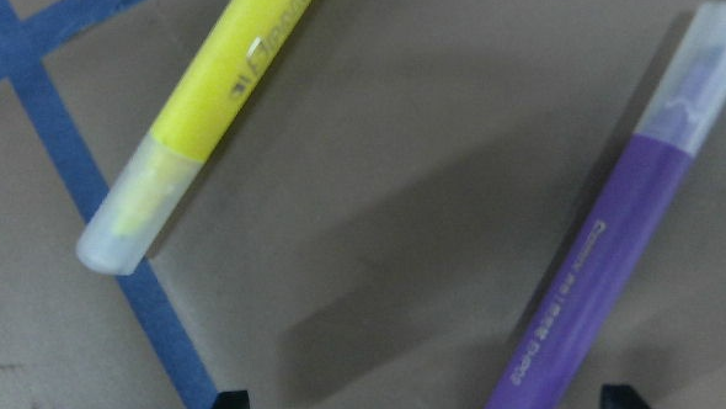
Operator question: is the purple pen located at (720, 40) on the right of the gripper? True or false? true
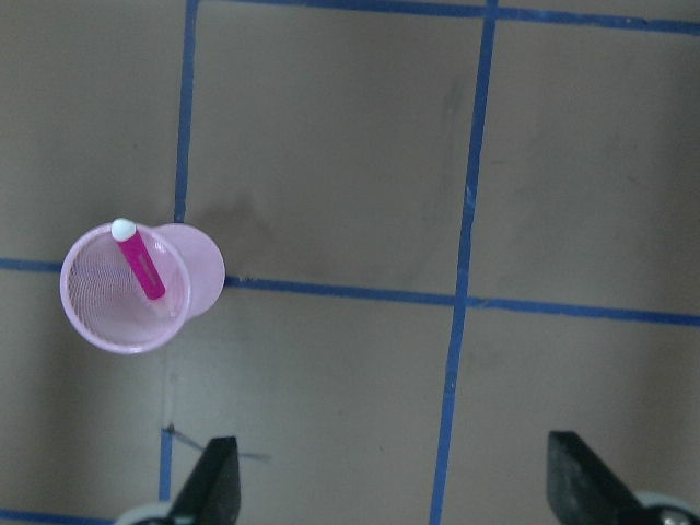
Operator question: is the pink pen on the right of the gripper? True or false? false
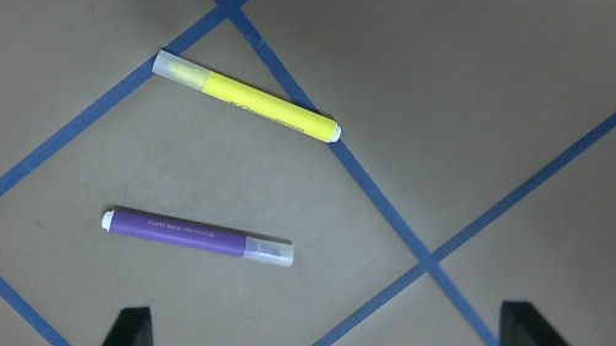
Operator question: is the purple pen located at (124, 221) on the right of the gripper? True or false? false
